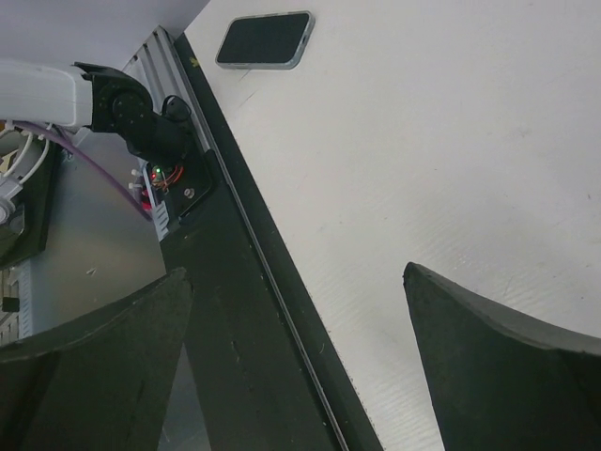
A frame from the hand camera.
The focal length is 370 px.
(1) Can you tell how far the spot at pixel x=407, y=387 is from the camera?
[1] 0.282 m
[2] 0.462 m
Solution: [1] 0.282 m
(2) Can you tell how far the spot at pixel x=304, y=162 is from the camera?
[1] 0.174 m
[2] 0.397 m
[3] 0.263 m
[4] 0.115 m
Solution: [2] 0.397 m
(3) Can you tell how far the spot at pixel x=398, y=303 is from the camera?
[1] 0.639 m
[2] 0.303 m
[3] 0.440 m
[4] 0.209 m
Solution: [2] 0.303 m
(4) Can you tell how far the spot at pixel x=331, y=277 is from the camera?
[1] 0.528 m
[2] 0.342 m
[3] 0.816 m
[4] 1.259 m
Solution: [2] 0.342 m
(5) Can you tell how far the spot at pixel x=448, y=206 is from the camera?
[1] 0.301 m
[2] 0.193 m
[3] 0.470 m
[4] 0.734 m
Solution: [1] 0.301 m
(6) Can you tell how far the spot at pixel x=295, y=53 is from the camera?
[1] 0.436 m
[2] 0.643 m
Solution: [1] 0.436 m
